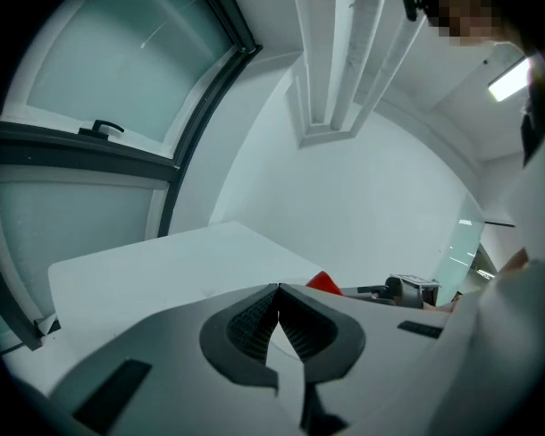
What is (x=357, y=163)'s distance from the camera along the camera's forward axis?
1.262m

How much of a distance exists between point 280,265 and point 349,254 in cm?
114.3

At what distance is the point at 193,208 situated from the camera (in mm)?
611

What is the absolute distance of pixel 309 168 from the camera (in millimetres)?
1393

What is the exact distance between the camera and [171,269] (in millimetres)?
273

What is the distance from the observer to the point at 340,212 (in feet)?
4.370

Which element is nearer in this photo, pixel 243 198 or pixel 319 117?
pixel 243 198

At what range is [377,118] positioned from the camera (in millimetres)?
1162

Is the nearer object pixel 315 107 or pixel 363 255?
pixel 315 107

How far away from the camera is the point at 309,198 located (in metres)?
1.404

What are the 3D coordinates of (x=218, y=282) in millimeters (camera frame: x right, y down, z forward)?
(-139, 166, 315)

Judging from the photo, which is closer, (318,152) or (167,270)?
(167,270)

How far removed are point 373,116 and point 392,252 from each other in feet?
5.418

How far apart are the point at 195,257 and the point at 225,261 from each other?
96 millimetres

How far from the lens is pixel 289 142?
3.665ft

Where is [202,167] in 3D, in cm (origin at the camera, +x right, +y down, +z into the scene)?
(-33.8, -24.2, 58.6)

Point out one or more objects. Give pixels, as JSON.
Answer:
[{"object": "slice", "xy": [325, 282]}]

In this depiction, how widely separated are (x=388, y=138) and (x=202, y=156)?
1.910 meters
